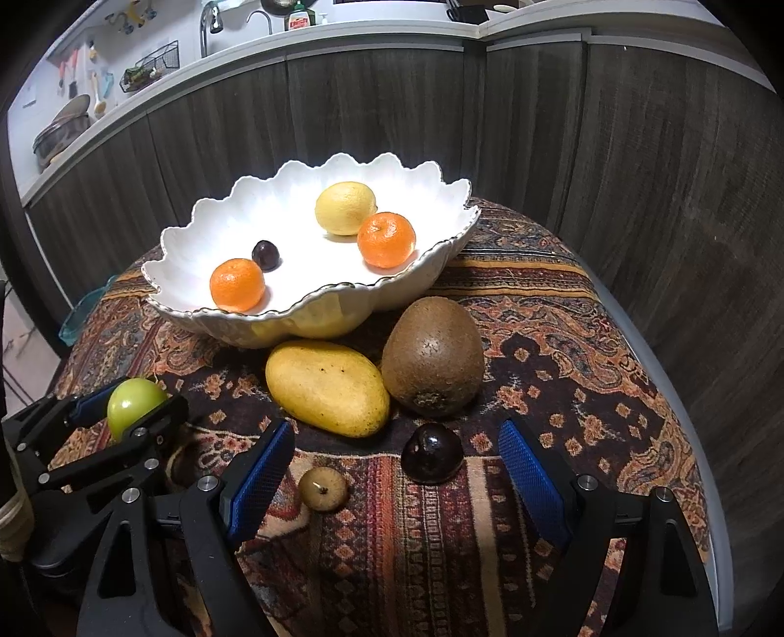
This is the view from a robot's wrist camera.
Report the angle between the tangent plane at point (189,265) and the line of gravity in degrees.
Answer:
About 33 degrees
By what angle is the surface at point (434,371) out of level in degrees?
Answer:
About 39 degrees
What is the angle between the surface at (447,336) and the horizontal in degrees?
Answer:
About 15 degrees
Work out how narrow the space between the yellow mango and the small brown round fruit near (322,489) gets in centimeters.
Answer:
About 1.8 centimeters
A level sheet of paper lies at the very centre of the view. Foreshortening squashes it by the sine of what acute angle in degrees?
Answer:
About 43 degrees
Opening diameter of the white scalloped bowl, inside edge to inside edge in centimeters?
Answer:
About 27.7 centimeters
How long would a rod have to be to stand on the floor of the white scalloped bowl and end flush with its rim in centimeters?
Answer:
About 6.3 centimeters
